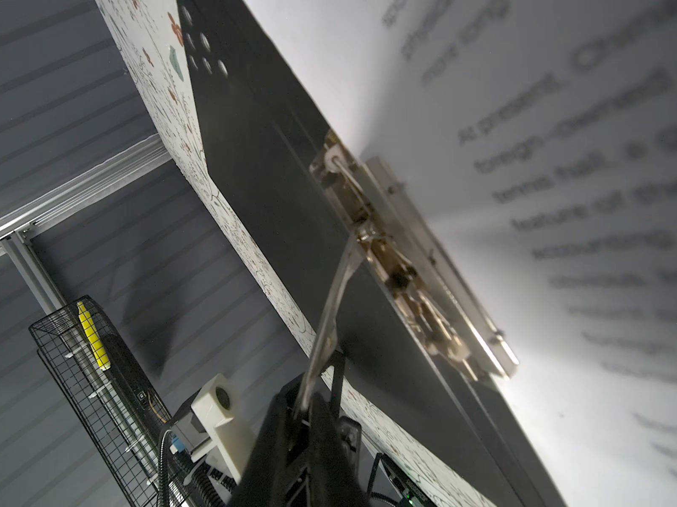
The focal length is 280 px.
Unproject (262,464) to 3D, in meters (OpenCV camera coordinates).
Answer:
(-0.018, 0.045, 0.064)

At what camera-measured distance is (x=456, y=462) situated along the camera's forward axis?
0.659 feet

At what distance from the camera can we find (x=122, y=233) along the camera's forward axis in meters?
0.596

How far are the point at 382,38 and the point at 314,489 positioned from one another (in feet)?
0.326

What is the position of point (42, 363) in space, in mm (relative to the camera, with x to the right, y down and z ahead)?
(-601, 211, 502)

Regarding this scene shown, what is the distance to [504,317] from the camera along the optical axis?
88 mm

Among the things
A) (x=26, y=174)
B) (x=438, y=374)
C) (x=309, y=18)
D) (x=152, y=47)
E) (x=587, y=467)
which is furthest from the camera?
(x=26, y=174)

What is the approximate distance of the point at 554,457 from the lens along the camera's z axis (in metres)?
0.110

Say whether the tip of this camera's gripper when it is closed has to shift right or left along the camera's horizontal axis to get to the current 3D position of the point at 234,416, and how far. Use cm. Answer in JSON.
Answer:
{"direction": "left", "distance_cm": 7.3}

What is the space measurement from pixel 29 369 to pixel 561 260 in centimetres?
82.1

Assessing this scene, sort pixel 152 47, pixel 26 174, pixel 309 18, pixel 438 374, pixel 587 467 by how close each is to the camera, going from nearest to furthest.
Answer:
pixel 309 18
pixel 587 467
pixel 438 374
pixel 152 47
pixel 26 174

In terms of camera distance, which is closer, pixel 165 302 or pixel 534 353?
pixel 534 353

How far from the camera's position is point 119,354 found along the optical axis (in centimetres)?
43.9

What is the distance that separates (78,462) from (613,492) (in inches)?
30.96

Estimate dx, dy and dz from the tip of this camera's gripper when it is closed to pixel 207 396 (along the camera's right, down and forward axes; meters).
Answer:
(-0.090, 0.059, 0.121)

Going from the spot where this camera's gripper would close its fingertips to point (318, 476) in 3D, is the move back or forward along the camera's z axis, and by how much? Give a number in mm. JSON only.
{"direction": "back", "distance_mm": 26}

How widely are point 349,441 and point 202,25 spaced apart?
256 mm

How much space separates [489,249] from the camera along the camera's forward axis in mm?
78

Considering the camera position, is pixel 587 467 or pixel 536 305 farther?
pixel 587 467

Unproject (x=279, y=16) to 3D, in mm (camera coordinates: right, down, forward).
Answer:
(-19, -69, 84)

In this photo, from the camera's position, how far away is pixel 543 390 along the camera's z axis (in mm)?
94

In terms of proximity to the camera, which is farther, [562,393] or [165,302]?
[165,302]

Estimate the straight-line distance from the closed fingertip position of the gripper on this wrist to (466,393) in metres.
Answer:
0.079

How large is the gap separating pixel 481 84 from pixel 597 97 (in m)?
0.017

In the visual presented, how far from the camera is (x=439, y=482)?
279 millimetres

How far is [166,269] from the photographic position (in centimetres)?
61.7

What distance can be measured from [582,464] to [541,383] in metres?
0.030
